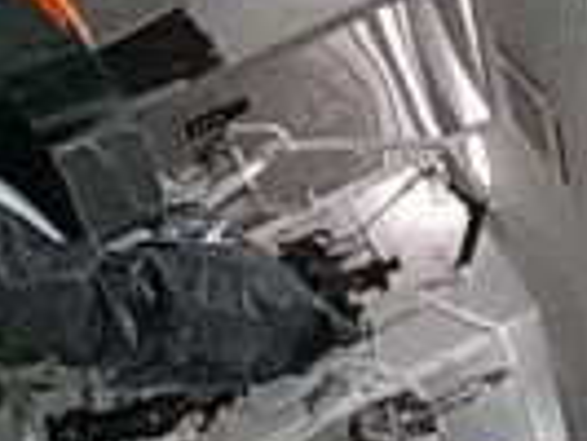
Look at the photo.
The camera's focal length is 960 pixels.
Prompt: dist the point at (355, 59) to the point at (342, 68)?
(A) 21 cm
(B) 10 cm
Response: (B)

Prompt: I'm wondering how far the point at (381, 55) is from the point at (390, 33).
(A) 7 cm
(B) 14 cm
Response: (B)

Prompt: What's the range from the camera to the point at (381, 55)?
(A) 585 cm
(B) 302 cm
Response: (A)

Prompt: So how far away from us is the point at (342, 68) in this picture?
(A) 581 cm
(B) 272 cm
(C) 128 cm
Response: (A)

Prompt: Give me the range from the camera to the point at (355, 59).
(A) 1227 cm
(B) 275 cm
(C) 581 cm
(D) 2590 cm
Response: (C)

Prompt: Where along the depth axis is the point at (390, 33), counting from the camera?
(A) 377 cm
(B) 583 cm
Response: (B)

